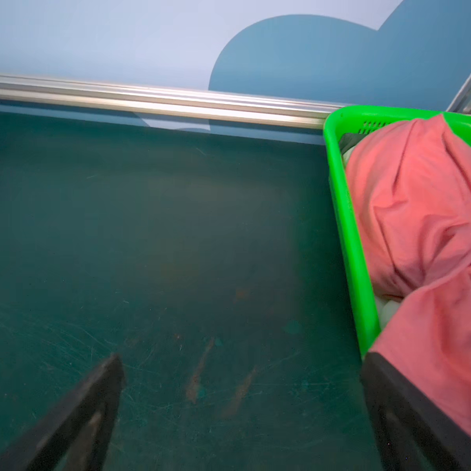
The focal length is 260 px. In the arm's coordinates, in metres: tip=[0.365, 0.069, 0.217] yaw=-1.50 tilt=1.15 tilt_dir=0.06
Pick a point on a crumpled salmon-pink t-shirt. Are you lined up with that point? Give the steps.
Crumpled salmon-pink t-shirt: at (450, 244)
Going straight down, the gripper lands at: (223, 424)
Offset right in the image ≈ 0.229 m
Offset up in the image ≈ 0.135 m
Image right, in the arm's axes = (cos(yaw), sin(yaw)) = (cos(-1.50), sin(-1.50)) = (0.071, -0.997)
Image up, in the arm's axes = (-sin(yaw), cos(yaw)) = (0.997, 0.071)
Move = offset right × image right + offset up × image up = 0.229 × (0.071, -0.997) + 0.135 × (0.997, 0.071) = (0.151, -0.219) m
Target = tip + move = (0.365, 0.069) + (0.151, -0.219) = (0.516, -0.150) m
Distance to move = √(0.151² + (-0.219)²) = 0.266 m
Lined up (within 0.02 m)? 0.266 ≥ 0.02, so no
